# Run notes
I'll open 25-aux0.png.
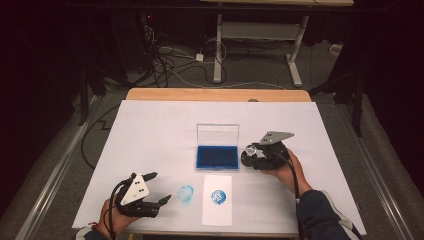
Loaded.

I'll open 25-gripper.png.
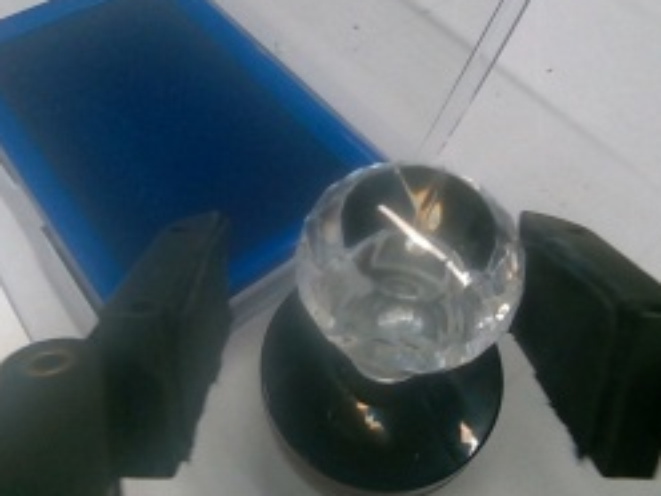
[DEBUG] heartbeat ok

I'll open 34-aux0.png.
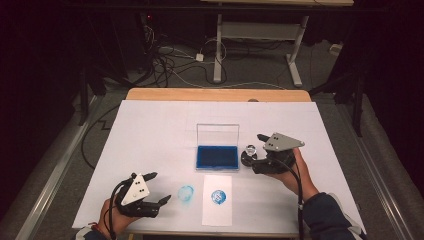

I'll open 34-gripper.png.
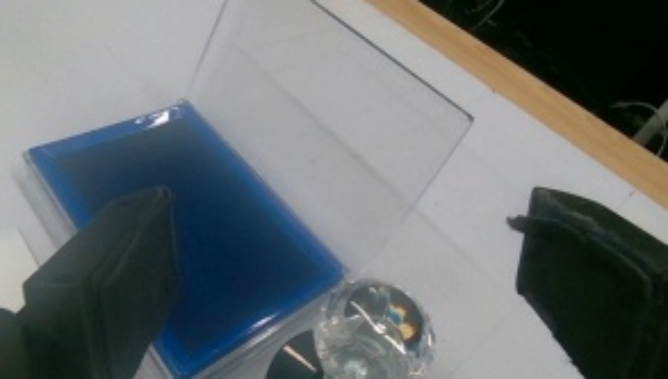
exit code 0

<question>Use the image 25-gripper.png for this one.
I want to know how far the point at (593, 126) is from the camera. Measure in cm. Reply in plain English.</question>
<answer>From where the picture was taken, the point at (593, 126) is about 19.8 cm away.</answer>
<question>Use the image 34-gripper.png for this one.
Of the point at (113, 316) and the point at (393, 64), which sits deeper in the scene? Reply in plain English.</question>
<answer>Checking the point at (113, 316) against the point at (393, 64), the farther from the camera turns out to be the point at (393, 64).</answer>
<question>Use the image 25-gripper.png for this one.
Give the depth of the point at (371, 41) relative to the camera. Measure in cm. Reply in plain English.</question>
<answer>The point at (371, 41) is at a depth of 21.6 cm.</answer>
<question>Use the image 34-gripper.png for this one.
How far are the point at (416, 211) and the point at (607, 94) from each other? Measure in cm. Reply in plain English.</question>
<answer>The estimated distance from the point at (607, 94) to the point at (416, 211) is 164.6 cm.</answer>
